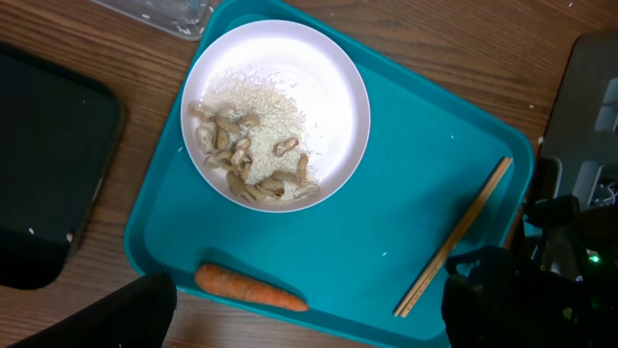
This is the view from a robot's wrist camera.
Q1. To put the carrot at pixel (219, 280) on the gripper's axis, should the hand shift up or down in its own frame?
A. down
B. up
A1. A. down

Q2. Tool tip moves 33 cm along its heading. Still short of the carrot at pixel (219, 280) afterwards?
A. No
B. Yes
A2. A. No

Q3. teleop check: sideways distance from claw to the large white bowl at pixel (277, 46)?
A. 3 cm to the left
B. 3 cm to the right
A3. A. 3 cm to the left

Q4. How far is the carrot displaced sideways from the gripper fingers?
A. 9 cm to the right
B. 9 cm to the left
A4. B. 9 cm to the left

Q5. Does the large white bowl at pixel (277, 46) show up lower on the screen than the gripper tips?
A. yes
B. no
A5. B. no

